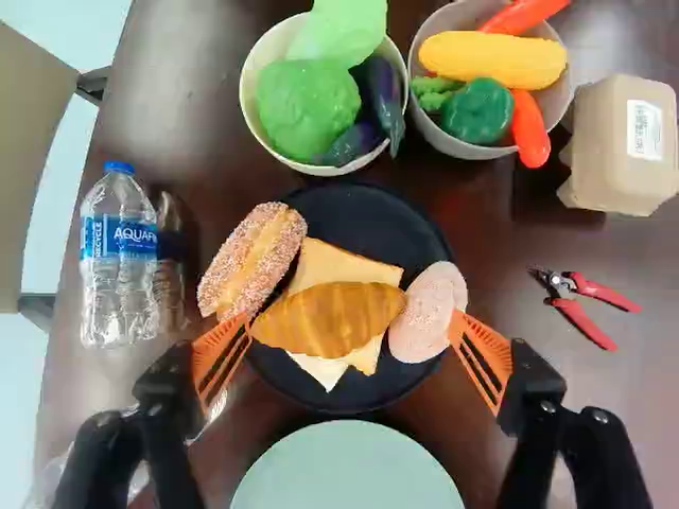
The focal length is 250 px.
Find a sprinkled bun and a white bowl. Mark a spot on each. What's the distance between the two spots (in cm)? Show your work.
Sprinkled bun: at (253, 262), depth ~ 23.2 cm
White bowl: at (250, 112), depth ~ 24.7 cm
Difference across the image ~ 14.6 cm
Depth difference = 24.7 - 23.2 = 1.5 cm
Total distance = sqrt(difference across the image**2 + depth difference**2) = sqrt(14.6**2 + 1.5**2) = 14.7 cm
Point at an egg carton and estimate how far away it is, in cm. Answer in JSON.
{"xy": [623, 146], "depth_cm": 23.6}
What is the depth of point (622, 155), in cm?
23.6
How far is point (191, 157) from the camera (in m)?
0.306
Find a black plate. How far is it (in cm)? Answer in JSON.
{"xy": [366, 209], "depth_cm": 29.4}
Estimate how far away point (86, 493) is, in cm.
7.5
